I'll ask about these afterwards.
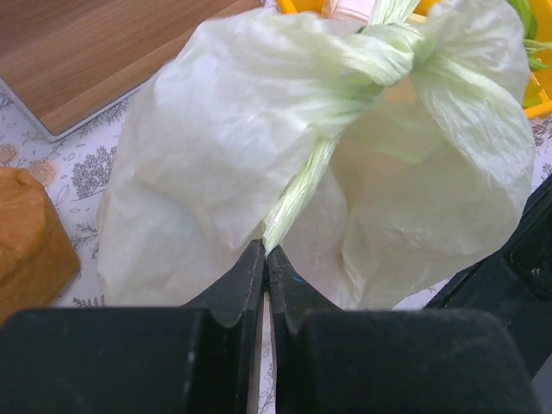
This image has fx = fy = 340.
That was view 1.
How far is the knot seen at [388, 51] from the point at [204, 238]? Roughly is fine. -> roughly 110 mm
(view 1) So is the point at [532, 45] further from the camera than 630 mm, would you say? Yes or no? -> no
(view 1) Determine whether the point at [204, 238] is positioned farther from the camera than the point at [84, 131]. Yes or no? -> no
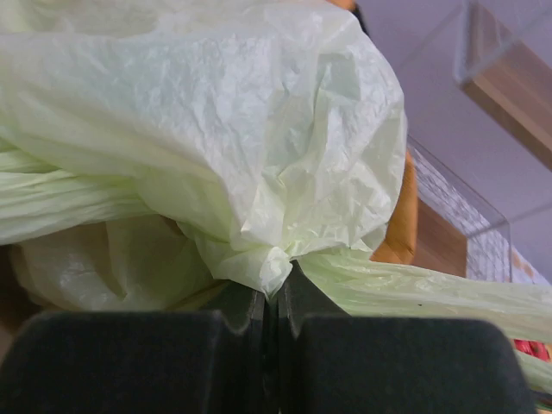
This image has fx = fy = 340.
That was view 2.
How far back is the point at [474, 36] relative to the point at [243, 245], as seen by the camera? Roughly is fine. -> roughly 172 mm
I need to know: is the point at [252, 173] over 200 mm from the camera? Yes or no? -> no
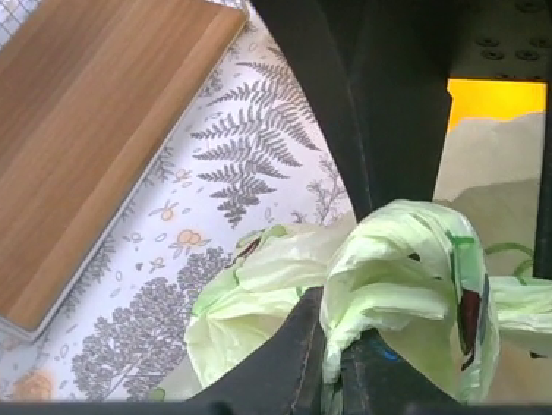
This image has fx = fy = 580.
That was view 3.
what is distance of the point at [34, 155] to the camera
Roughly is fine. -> roughly 458 mm
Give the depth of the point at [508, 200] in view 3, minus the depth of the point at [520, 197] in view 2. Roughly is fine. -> -451 mm
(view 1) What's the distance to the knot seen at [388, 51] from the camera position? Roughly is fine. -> roughly 123 mm
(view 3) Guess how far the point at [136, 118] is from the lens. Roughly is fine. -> roughly 452 mm
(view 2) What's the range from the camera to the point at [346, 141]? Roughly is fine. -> roughly 115 mm
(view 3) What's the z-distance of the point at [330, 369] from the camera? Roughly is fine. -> roughly 98 mm
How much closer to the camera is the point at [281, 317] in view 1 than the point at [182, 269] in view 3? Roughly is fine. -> 327 mm
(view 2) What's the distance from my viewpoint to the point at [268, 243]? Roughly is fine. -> roughly 100 mm
